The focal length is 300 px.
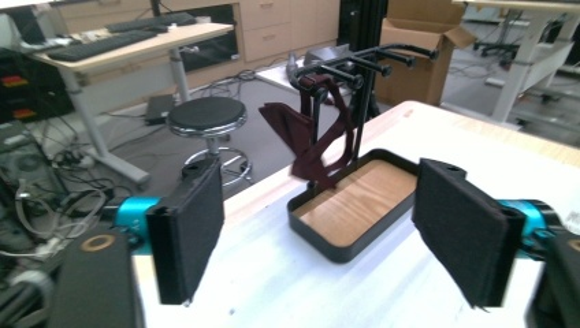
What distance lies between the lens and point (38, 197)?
4.068ft

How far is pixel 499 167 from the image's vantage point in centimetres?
46.4

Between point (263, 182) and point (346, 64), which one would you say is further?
point (263, 182)

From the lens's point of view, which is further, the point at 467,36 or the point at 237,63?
the point at 237,63

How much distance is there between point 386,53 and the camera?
0.34 metres

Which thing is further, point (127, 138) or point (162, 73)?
point (127, 138)

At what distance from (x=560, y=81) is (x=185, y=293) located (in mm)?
3140

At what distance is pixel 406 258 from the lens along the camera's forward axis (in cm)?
33.2

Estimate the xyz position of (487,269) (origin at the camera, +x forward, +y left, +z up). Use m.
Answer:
(0.070, -0.047, -0.025)

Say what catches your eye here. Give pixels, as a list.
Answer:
- cloth (307, 137)

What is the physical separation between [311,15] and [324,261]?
3227mm

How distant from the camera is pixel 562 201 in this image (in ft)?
1.30

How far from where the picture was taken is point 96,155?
63.09 inches

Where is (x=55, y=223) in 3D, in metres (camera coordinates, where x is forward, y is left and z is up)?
(1.253, 0.999, -0.253)

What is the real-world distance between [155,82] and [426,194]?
1922 mm

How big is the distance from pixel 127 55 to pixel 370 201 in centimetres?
114.1

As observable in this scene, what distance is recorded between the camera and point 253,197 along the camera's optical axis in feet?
1.45

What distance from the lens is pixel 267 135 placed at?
1.86m
